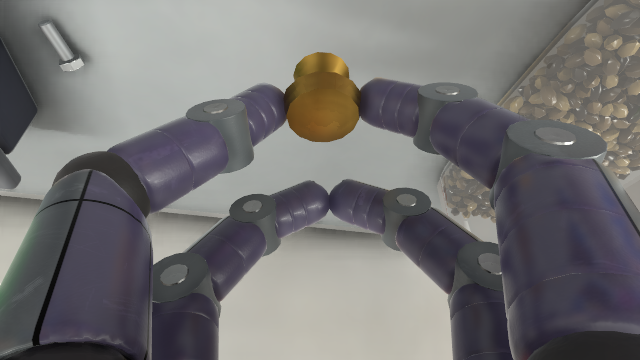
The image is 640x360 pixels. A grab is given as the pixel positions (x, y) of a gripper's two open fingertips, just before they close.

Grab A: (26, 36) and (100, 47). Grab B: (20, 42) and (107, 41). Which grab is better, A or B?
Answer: B

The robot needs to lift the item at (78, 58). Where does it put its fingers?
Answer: [[27, 46], [105, 45]]

